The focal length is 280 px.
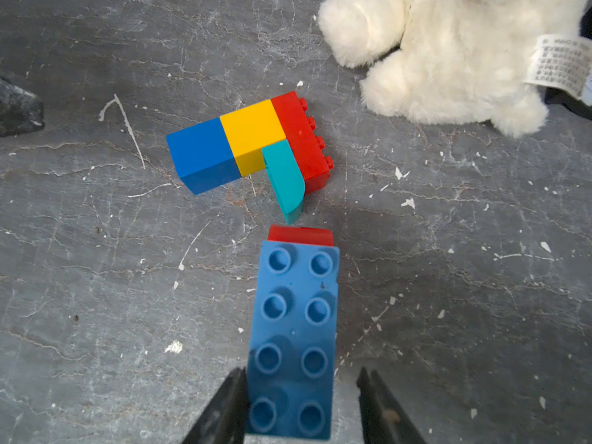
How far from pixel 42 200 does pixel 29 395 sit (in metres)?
0.123

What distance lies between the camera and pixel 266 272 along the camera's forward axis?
93 millimetres

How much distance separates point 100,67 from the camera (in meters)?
0.239

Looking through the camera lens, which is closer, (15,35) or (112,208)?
(112,208)

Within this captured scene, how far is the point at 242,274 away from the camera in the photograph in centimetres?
19.9

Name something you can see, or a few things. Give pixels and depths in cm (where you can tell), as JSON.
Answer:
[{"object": "red brick", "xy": [300, 234]}, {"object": "long light-blue studded brick", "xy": [294, 340], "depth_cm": 9.0}]

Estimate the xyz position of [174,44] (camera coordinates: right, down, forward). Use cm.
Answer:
(-10.4, -14.3, 24.5)

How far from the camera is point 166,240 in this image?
0.673 ft

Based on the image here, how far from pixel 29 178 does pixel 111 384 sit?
15.6 centimetres

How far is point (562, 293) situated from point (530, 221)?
54 mm

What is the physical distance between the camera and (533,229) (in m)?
0.210

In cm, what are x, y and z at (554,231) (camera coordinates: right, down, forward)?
(20.6, 0.7, 20.9)

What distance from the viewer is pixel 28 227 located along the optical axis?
207 millimetres

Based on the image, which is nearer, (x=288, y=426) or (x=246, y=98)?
(x=288, y=426)

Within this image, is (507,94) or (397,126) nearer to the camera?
(507,94)

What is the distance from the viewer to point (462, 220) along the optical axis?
8.28 inches

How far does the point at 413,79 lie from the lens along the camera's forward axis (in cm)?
19.1

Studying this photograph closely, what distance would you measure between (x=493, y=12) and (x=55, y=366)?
32.3 centimetres
